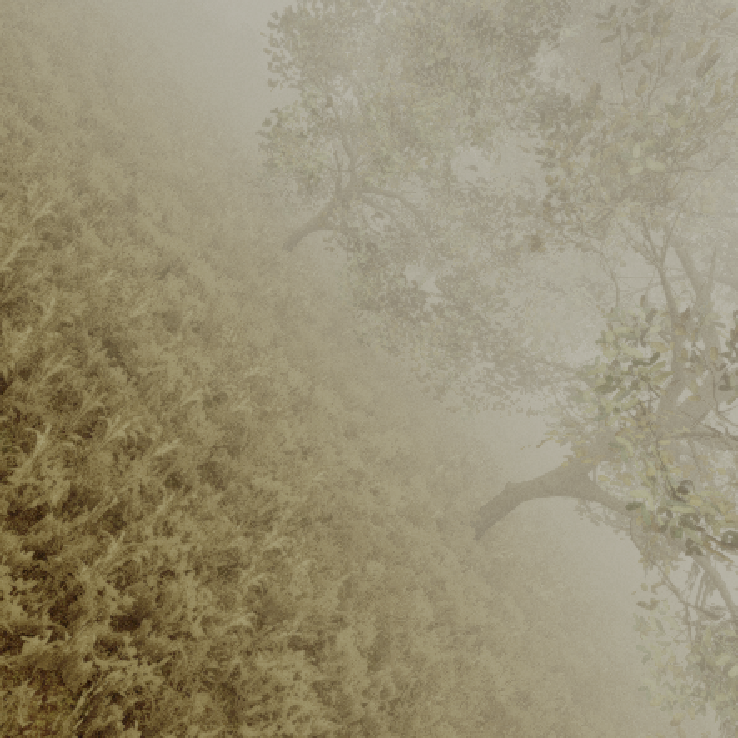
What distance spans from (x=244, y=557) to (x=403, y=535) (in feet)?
12.9

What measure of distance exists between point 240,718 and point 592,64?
1252 centimetres

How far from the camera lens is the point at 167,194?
413 inches

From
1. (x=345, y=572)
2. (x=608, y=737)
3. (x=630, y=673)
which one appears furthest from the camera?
(x=630, y=673)

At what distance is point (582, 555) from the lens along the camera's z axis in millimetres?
16019

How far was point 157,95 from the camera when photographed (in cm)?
1530

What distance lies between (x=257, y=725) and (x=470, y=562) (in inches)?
273

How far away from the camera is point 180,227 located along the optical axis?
9993 millimetres

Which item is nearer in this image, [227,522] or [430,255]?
[227,522]

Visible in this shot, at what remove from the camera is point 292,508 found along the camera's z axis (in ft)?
20.1

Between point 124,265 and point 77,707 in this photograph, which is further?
point 124,265

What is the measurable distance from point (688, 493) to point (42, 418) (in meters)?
6.14

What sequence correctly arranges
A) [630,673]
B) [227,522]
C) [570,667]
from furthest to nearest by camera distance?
[630,673]
[570,667]
[227,522]

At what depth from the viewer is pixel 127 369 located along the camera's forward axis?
254 inches

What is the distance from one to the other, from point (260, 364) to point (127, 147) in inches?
246

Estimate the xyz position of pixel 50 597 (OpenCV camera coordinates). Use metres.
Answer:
(-2.47, 1.77, 3.77)

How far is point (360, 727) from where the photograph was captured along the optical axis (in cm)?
511

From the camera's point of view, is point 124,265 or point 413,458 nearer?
point 124,265

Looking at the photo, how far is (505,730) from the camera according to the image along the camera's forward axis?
6914 millimetres

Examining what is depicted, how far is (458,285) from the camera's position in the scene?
1338cm

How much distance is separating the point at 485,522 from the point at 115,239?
8.30 meters

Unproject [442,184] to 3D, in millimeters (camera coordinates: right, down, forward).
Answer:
(1504, -3894, 12070)

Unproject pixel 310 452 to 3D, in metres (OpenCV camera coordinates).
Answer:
(-0.99, 1.40, 8.63)
